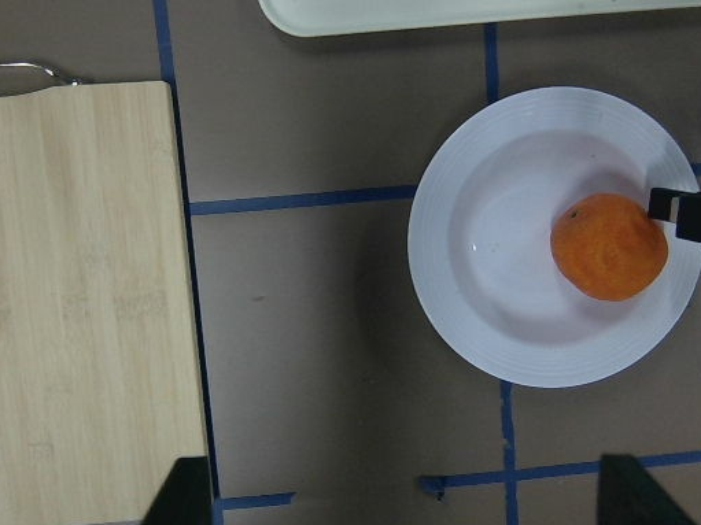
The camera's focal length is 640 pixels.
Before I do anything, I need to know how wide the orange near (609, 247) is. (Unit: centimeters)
7.7 cm or so.

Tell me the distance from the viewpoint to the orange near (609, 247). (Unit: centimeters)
The orange near (609, 247) sits about 43.0 cm away.

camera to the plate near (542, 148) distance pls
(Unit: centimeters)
Its depth is about 46.8 cm.

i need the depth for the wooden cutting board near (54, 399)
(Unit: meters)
Roughly 0.478 m from the viewpoint.

